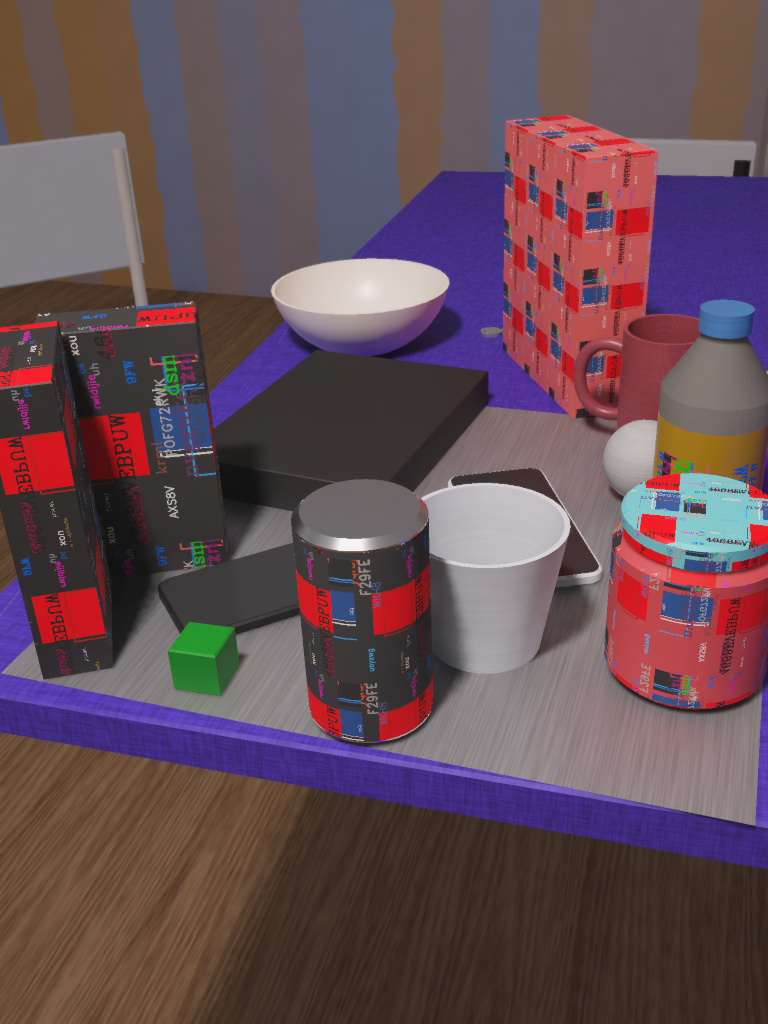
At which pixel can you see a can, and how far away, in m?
[365,608], 0.499 m

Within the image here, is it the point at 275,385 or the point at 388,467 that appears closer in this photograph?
the point at 388,467

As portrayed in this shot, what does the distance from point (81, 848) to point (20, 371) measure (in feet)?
4.216

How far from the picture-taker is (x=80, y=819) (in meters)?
1.696

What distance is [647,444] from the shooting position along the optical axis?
715mm

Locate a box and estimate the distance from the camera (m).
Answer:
(574, 250), 0.815 m

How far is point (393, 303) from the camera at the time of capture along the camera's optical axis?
1.082 meters

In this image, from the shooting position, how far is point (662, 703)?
55.8cm

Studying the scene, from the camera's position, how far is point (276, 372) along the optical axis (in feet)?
3.241

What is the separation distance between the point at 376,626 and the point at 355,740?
0.072m

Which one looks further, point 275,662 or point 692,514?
point 275,662

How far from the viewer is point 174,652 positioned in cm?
57.5

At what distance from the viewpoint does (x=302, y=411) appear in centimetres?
83.5

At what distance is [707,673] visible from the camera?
53.8 centimetres

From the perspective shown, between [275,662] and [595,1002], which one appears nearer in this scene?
[275,662]

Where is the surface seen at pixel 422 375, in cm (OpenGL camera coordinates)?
(3.2, 11.3, -88.8)

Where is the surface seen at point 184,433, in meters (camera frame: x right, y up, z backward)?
(-0.121, 0.048, -0.650)

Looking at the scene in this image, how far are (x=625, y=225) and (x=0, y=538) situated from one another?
2.010m

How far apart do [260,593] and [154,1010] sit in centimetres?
97.9
